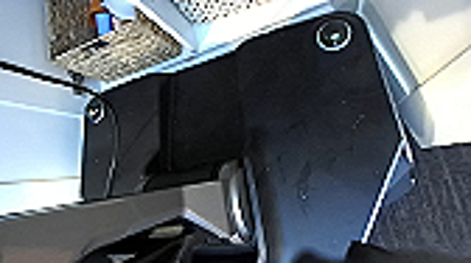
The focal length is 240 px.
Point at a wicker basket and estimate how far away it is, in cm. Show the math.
Pixel: (105, 57)
Endpoints: (51, 40), (175, 40)
Apparent size = 175 − 51 = 124 px
Actual size ≈ 34.9 cm
Depth = focal length × actual size / apparent size = 240 × 34.9 / 124 = 67.5 cm
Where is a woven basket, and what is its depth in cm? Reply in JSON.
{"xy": [203, 12], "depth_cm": 67.5}
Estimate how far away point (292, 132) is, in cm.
41.0
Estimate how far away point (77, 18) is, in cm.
76.1
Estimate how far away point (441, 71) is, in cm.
33.9
